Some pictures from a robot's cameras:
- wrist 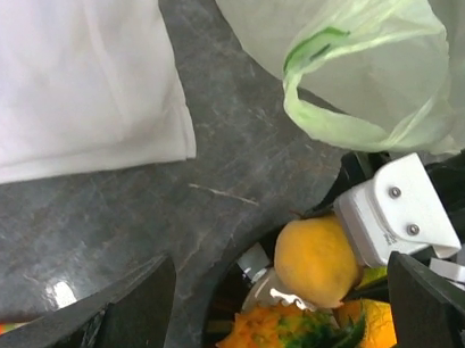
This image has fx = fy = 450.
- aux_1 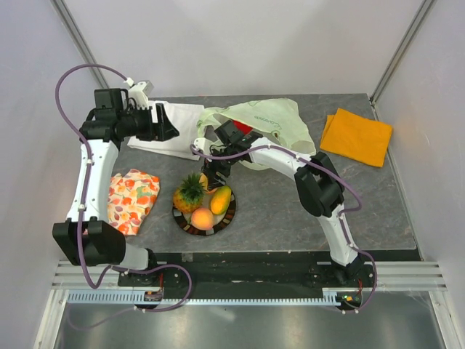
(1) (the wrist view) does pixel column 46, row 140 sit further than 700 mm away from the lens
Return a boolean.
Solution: false
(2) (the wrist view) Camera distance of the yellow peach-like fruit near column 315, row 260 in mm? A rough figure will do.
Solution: 339
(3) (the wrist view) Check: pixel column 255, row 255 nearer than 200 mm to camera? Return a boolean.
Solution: false
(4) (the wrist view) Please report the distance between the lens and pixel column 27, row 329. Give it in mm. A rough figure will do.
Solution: 90
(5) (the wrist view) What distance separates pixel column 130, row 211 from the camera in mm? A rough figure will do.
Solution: 399
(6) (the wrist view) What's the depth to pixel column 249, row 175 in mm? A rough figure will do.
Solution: 432
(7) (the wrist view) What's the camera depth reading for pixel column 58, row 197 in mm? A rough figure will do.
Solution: 387
